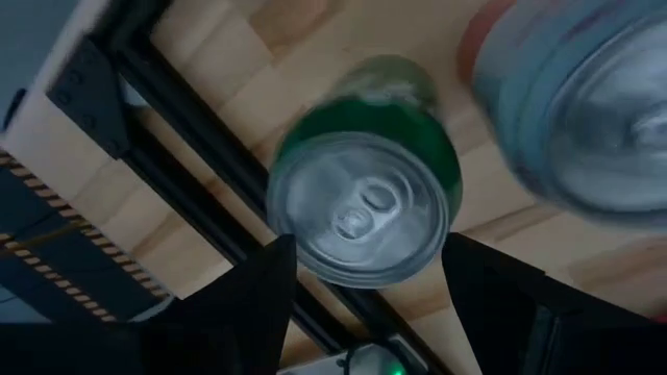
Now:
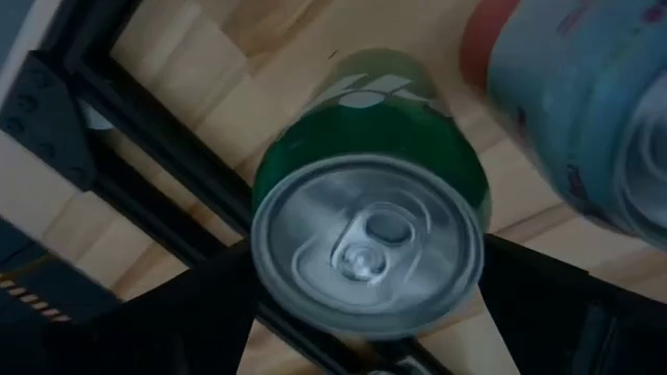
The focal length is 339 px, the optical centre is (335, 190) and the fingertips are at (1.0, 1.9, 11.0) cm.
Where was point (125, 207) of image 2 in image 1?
[151, 177]
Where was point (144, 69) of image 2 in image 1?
[177, 54]
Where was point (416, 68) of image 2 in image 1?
[420, 73]
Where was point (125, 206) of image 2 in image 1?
[151, 176]
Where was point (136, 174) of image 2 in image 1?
[162, 148]
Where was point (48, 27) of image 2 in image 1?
[101, 12]
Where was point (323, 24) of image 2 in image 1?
[339, 24]
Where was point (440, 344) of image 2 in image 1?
[426, 327]
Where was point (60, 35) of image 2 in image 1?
[112, 19]
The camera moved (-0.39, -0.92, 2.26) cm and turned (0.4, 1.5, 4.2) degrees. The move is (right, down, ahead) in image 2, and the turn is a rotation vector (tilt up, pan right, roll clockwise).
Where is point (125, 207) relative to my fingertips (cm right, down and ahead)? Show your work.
In image 1: (151, 177)
Lens distortion: small
Corrected for the turn = (151, 177) rotated by (-0.4, -1.5, -4.2) degrees = (139, 193)
Parallax in x = 139 − 125 = 14 px
Pixels from centre = 139 − 335 = -196 px
Depth = (focal length × move right − pixels from centre × move ahead) ÷ parallax = (339 × (-0.39) − (-196) × 2.26) ÷ 14 = (-132.21 − (-442.96)) ÷ 14 = 310.75 ÷ 14 = 22.2 cm
Right of the camera = (x − centre x) × depth ÷ focal length = (125 − 335) × 22.2 ÷ 339 = -13.8 cm
Down from the camera = (y − centre y) × depth ÷ focal length = (207 − 190) × 22.2 ÷ 339 = 1.1 cm
Offset = (right, down, depth) − fingertips = (-13.8, 1.1, 22.2) − (1.0, 1.9, 11.0) = (-14.8, -0.8, 11.2) cm
If I closed now, would that point be between the fingertips? no
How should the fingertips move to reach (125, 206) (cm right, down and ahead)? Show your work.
In image 1: (151, 176)
Lens distortion: small
Corrected for the turn = (151, 176) rotated by (-0.4, -1.5, -4.2) degrees = (139, 192)
Parallax in x = 139 − 125 = 14 px
Pixels from centre = 139 − 335 = -196 px
Depth = (focal length × move right − pixels from centre × move ahead) ÷ parallax = (339 × (-0.39) − (-196) × 2.26) ÷ 14 = (-132.21 − (-442.96)) ÷ 14 = 310.75 ÷ 14 = 22.2 cm
Right of the camera ≈ -13.9 cm
Down from the camera ≈ 1.1 cm
Offset = (right, down, depth) − fingertips = (-13.9, 1.1, 22.2) − (1.0, 1.9, 11.0) = (-14.9, -0.8, 11.2) cm
If I closed now, would that point be between the fingertips? no
